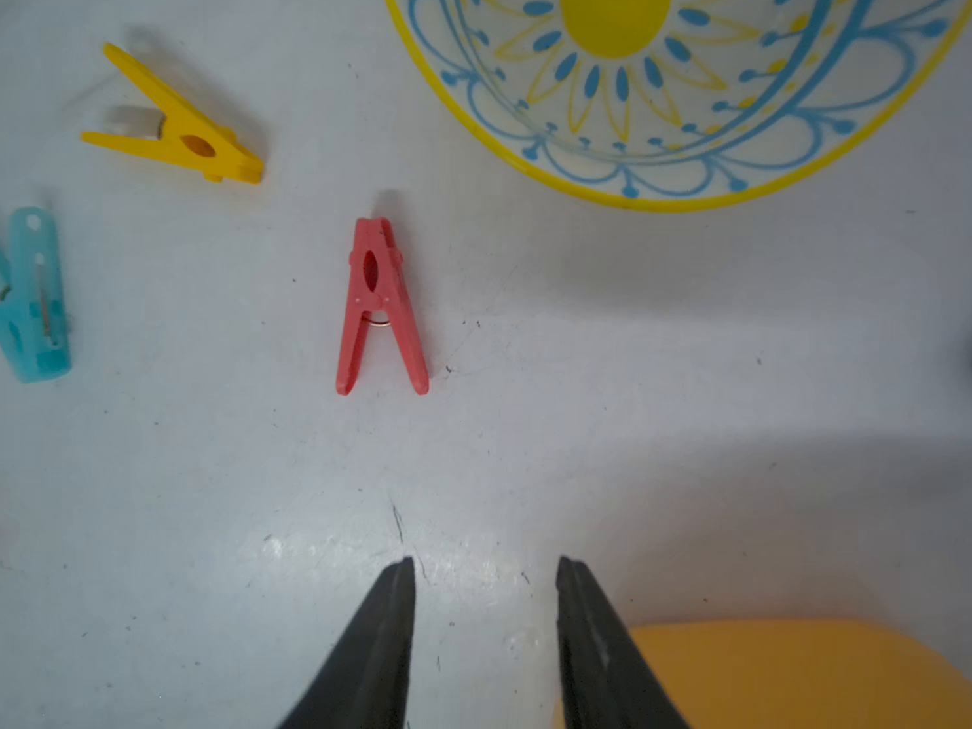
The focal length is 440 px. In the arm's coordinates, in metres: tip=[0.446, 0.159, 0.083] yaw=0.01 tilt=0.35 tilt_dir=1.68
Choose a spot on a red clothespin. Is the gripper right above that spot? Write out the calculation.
Red clothespin: pixel (377, 285)
Spot straight below the gripper: (497, 462)
Offset right in the picture ≈ -0.039 m
Offset up in the picture ≈ 0.059 m
Picture right, in the arm's axes = (cos(yaw), sin(yaw)) = (cos(0.01), sin(0.01)) = (1.000, 0.010)
Picture up, in the arm's axes = (-sin(yaw), cos(yaw)) = (-0.010, 1.000)
Move = offset right × picture right + offset up × picture up = -0.039 × (1.000, 0.010) + 0.059 × (-0.010, 1.000) = (-0.040, 0.059) m
Target = tip + move = (0.446, 0.159) + (-0.040, 0.059) = (0.406, 0.218) m
Length of the move = √((-0.040)² + 0.059²) = 0.071 m
Lined up (within 0.02 m)? 0.071 ≥ 0.02, so no
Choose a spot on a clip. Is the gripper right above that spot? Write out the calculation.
Clip: pixel (193, 143)
Spot straight below the gripper: (497, 462)
Offset right in the picture ≈ -0.098 m
Offset up in the picture ≈ 0.101 m
Picture right, in the arm's axes = (cos(yaw), sin(yaw)) = (cos(0.01), sin(0.01)) = (1.000, 0.010)
Picture up, in the arm's axes = (-sin(yaw), cos(yaw)) = (-0.010, 1.000)
Move = offset right × picture right + offset up × picture up = -0.098 × (1.000, 0.010) + 0.101 × (-0.010, 1.000) = (-0.099, 0.100) m
Target = tip + move = (0.446, 0.159) + (-0.099, 0.100) = (0.347, 0.259) m
Length of the move = √((-0.099)² + 0.100²) = 0.141 m
Lined up (within 0.02 m)? 0.141 ≥ 0.02, so no
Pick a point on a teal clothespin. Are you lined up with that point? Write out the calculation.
Teal clothespin: pixel (19, 301)
Spot straight below the gripper: (497, 462)
Offset right in the picture ≈ -0.167 m
Offset up in the picture ≈ 0.053 m
Picture right, in the arm's axes = (cos(yaw), sin(yaw)) = (cos(0.01), sin(0.01)) = (1.000, 0.010)
Picture up, in the arm's axes = (-sin(yaw), cos(yaw)) = (-0.010, 1.000)
Move = offset right × picture right + offset up × picture up = -0.167 × (1.000, 0.010) + 0.053 × (-0.010, 1.000) = (-0.168, 0.051) m
Target = tip + move = (0.446, 0.159) + (-0.168, 0.051) = (0.278, 0.210) m
Length of the move = √((-0.168)² + 0.051²) = 0.176 m
Lined up (within 0.02 m)? 0.176 ≥ 0.02, so no
